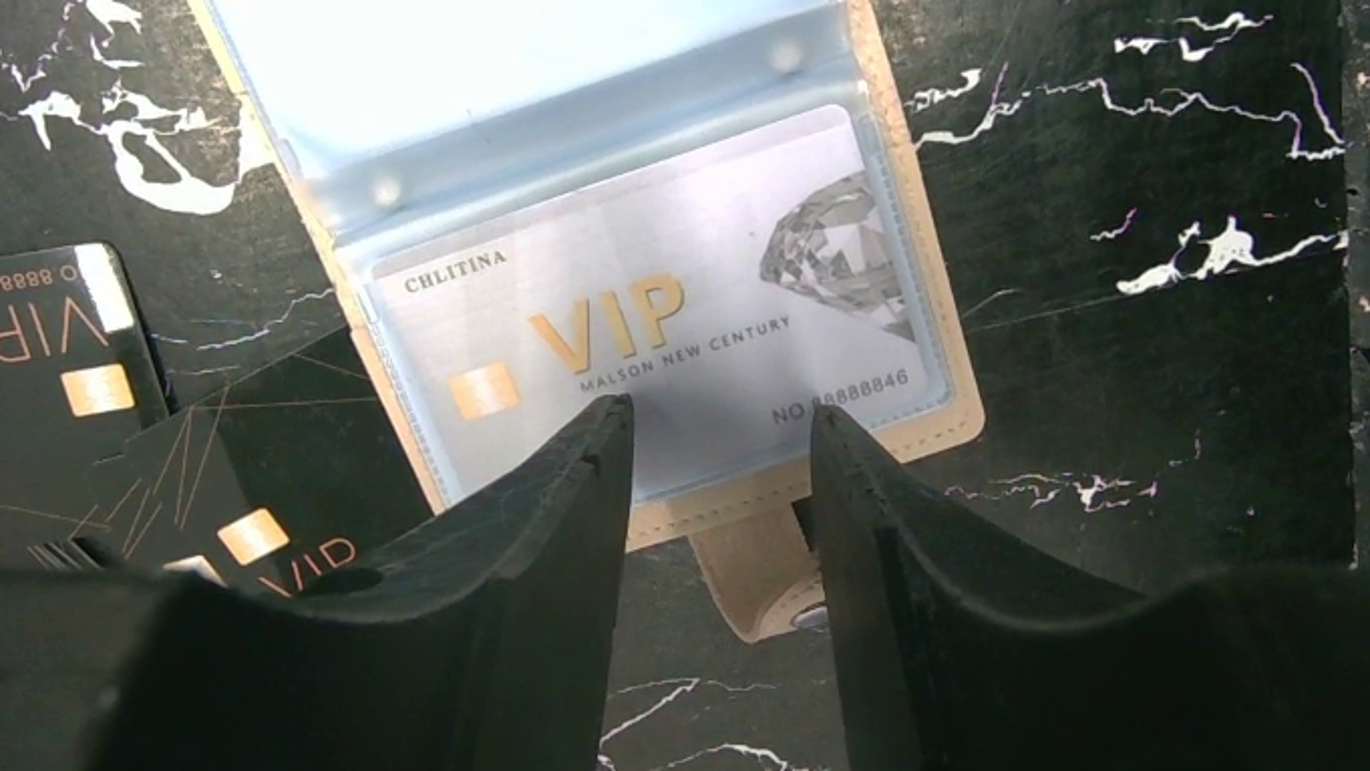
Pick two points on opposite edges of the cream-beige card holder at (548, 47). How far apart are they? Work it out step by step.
Physical size ~ 10.4 cm
Edges: (336, 281), (874, 22)
Size in the image = sqrt((874 - 336)**2 + (281 - 22)**2) = 597 px
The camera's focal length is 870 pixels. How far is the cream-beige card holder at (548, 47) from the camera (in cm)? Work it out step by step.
Distance = focal length * physical size / size in the image = 870 * 10.4 / 597 = 15.2 cm
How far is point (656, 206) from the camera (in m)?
0.149
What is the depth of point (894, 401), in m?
0.160
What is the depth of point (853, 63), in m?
0.145
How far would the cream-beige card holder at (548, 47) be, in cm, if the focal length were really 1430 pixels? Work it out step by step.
Distance = focal length * physical size / size in the image = 1430 * 10.4 / 597 = 24.9 cm
